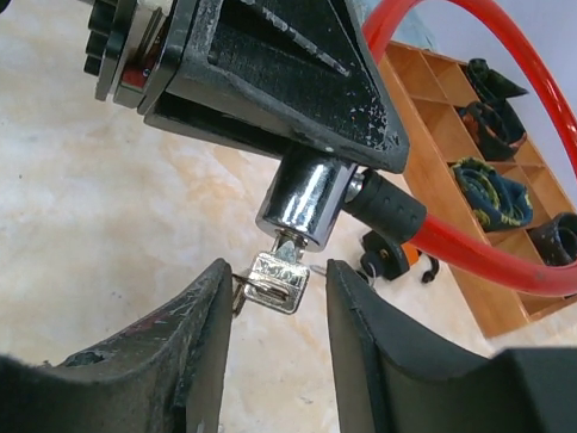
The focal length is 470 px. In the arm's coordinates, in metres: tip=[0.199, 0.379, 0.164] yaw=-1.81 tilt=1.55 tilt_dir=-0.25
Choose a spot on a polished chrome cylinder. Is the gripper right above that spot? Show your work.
Polished chrome cylinder: at (303, 202)
Spot straight below the gripper: (282, 270)
Error right in the picture ≈ -0.004 m
Error up in the picture ≈ 0.015 m
Picture right, in the arm's axes = (cos(yaw), sin(yaw)) = (cos(-1.81), sin(-1.81)) = (-0.237, -0.972)
Picture up, in the arm's axes = (-sin(yaw), cos(yaw)) = (0.972, -0.237)
Move = error right × picture right + error up × picture up = -0.004 × (-0.237, -0.972) + 0.015 × (0.972, -0.237) = (0.016, 0.000) m
Target = tip + move = (0.199, 0.379) + (0.016, 0.000) = (0.215, 0.379) m
Distance to move = √(0.016² + 0.000²) = 0.016 m
Lined up (within 0.02 m)? 0.016 < 0.02, so yes
